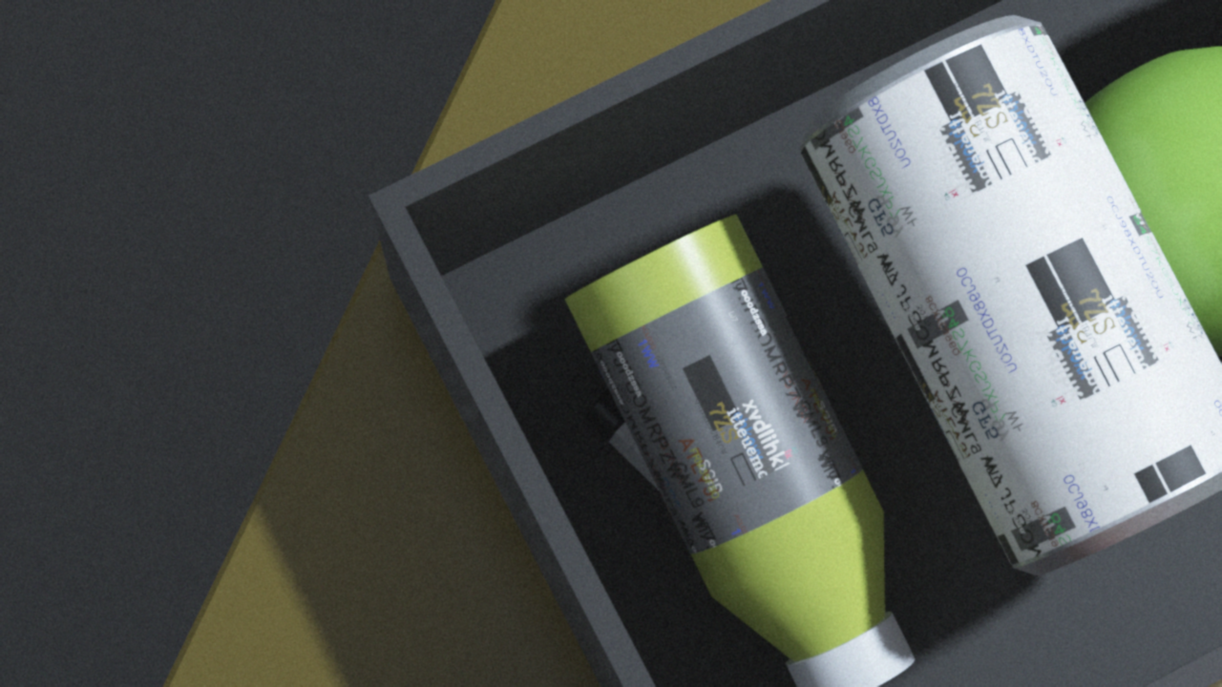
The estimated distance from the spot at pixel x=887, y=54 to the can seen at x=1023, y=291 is 0.15 meters.
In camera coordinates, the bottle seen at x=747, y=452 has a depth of 0.63 meters.
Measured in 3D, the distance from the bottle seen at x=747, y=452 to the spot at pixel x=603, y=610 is 0.05 meters.
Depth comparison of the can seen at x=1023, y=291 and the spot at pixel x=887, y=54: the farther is the spot at pixel x=887, y=54.
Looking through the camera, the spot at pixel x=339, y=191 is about 1.44 meters away.
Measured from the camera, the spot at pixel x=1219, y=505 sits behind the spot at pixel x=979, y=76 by 0.10 meters.
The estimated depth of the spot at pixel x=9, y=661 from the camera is 1.38 meters.
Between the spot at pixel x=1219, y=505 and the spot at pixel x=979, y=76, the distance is 0.16 meters.
